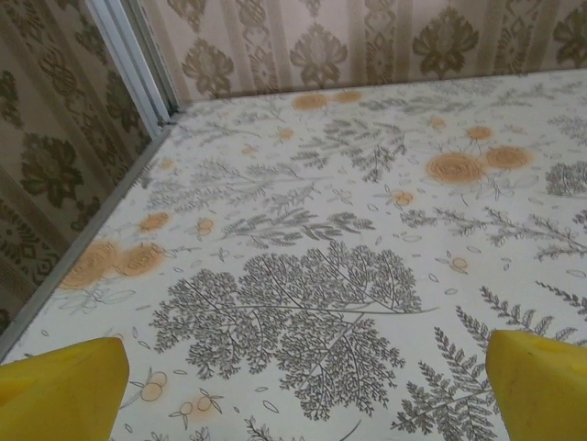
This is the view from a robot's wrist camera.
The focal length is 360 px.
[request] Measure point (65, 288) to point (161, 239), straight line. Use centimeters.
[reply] 7.1 centimetres
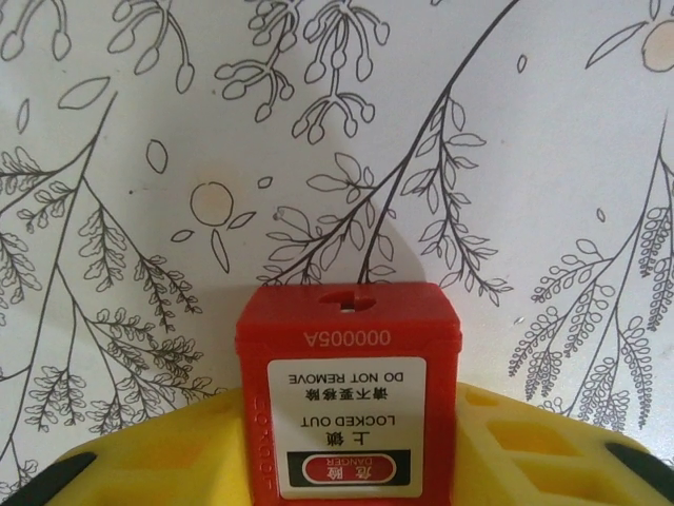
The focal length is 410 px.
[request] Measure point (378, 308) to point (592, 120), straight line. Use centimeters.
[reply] 5.4 centimetres
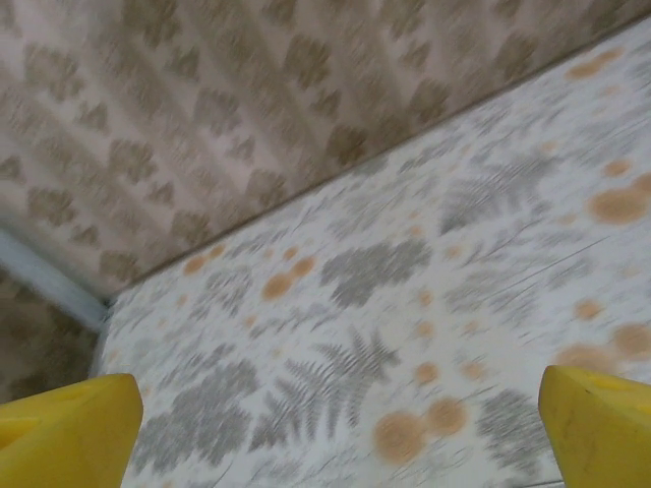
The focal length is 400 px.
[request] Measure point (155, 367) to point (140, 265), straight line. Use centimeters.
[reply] 24.3 centimetres
